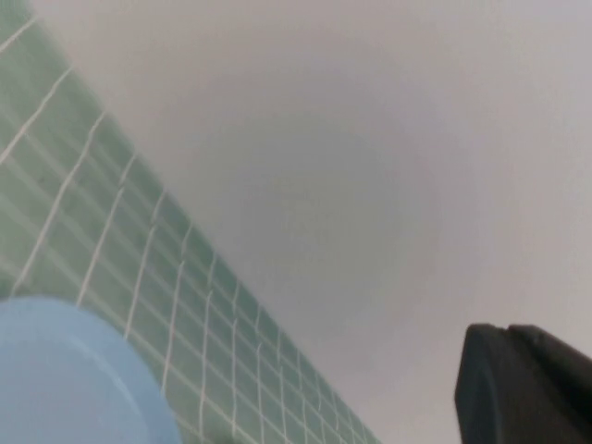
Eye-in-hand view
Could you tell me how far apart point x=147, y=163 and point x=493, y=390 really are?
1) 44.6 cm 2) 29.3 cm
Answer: 1
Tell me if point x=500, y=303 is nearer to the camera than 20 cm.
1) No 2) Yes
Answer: 1
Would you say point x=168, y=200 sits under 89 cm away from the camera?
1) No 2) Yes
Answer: 2
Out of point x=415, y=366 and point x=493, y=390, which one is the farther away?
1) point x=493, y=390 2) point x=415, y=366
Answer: 2
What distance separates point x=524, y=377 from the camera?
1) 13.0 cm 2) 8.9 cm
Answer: 2
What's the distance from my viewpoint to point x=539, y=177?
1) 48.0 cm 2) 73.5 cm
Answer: 1
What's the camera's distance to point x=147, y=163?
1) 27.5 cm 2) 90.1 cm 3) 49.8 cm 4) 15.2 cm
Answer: 3
